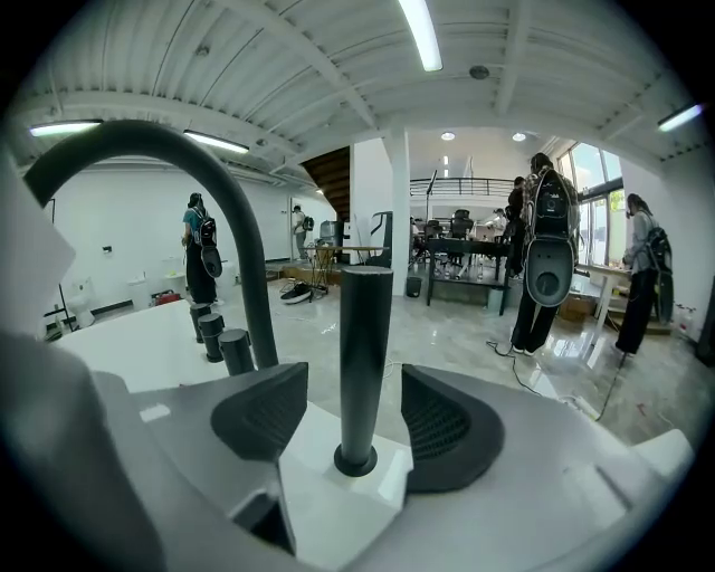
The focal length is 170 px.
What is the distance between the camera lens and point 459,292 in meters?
2.44

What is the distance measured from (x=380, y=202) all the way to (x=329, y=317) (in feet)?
9.87

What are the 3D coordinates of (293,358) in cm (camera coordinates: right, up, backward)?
(-46.9, -55.8, -115.3)

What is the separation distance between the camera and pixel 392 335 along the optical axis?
4.798 feet

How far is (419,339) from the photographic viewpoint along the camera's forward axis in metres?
1.38

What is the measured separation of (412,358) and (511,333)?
101.0cm

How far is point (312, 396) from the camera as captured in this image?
32.46 inches

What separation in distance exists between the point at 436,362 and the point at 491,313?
4.309ft

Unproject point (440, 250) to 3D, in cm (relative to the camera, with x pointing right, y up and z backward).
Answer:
(104.2, 39.9, -194.4)

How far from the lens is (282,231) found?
4.88m

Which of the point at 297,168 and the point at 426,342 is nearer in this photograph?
the point at 426,342

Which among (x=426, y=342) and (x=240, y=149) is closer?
(x=426, y=342)

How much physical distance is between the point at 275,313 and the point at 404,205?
232.2cm

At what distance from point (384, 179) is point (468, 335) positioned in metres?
3.94

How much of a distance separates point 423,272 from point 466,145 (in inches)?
229.36

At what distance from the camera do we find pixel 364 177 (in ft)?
9.82

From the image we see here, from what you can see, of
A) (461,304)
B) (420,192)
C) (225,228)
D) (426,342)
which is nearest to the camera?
(426,342)

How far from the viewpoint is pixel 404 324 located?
65.57 inches

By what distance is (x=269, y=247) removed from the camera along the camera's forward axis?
4.60m

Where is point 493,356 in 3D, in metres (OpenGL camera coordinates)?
(1.045, -0.565, -1.023)

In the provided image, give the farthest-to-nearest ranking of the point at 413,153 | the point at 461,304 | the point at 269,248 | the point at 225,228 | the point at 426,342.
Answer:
1. the point at 413,153
2. the point at 269,248
3. the point at 225,228
4. the point at 461,304
5. the point at 426,342

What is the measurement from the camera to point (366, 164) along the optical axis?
3.02 m

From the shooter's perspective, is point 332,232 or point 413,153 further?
point 413,153
